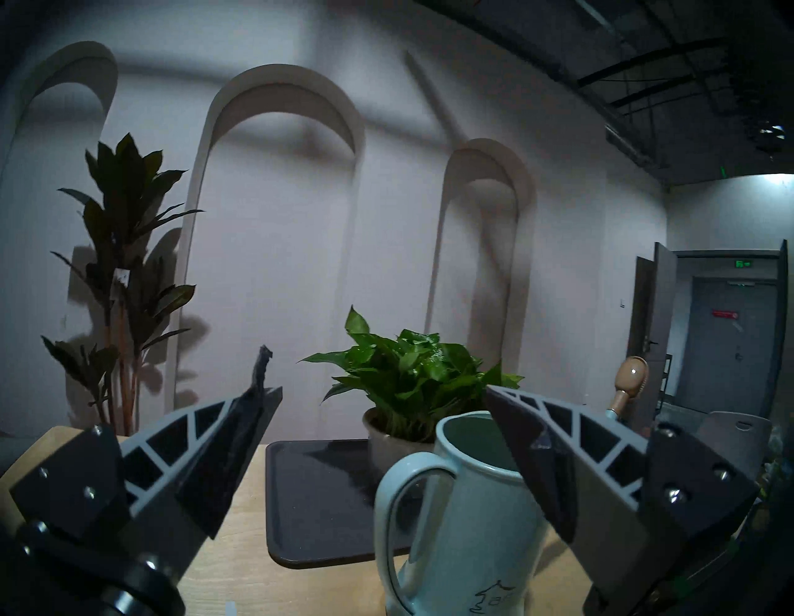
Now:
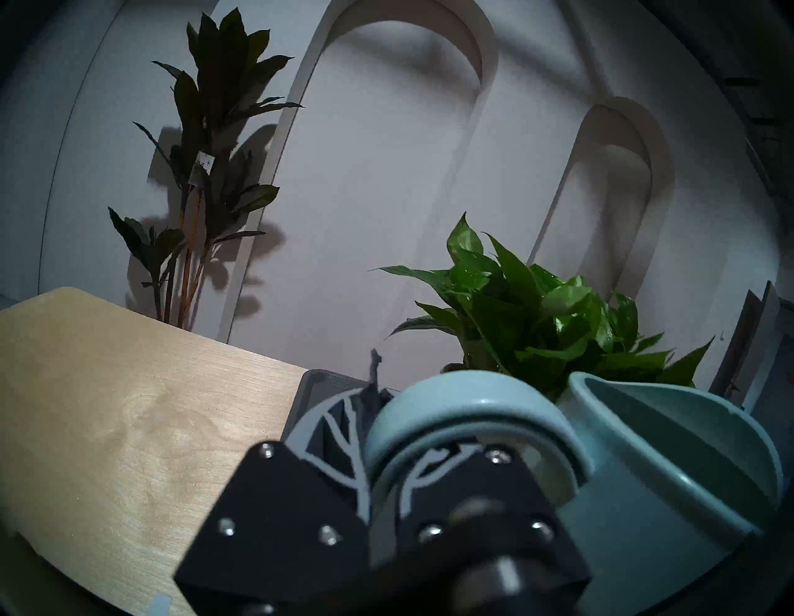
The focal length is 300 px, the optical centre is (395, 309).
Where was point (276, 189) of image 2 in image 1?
[192, 287]
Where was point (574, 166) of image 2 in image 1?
[448, 207]
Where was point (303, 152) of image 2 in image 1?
[209, 245]
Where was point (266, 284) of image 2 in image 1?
[197, 375]
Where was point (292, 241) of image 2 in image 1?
[214, 329]
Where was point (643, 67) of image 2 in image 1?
[492, 104]
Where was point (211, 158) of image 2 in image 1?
[127, 272]
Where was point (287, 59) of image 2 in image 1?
[181, 172]
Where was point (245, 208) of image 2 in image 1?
[166, 310]
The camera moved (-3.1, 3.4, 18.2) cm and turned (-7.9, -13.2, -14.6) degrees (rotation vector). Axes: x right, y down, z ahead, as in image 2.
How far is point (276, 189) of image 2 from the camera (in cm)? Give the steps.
Same point in image 1: (192, 287)
Lens distortion: too large to triangulate
Estimated depth ≈ 119.6 cm
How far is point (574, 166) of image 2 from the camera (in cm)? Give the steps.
Same point in image 1: (448, 207)
Lens distortion: too large to triangulate
Estimated depth ≈ 164.5 cm
